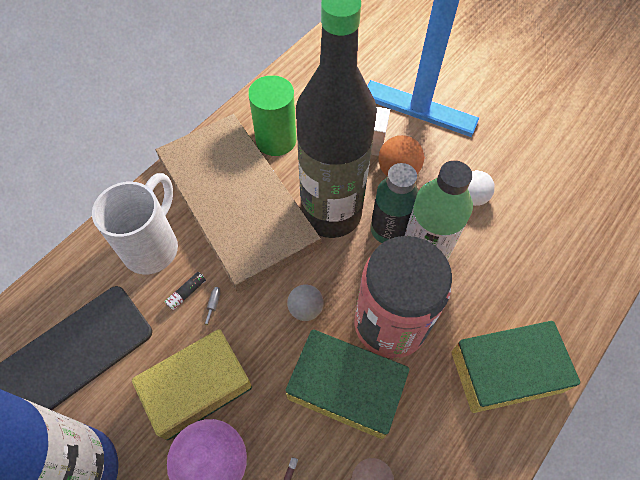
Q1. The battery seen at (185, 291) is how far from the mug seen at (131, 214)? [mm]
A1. 112 millimetres

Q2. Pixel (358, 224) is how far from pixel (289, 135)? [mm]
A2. 145 millimetres

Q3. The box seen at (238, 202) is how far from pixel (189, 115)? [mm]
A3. 1061 millimetres

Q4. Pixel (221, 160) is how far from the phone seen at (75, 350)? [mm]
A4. 276 millimetres

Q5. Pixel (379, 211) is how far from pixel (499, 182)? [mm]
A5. 193 millimetres

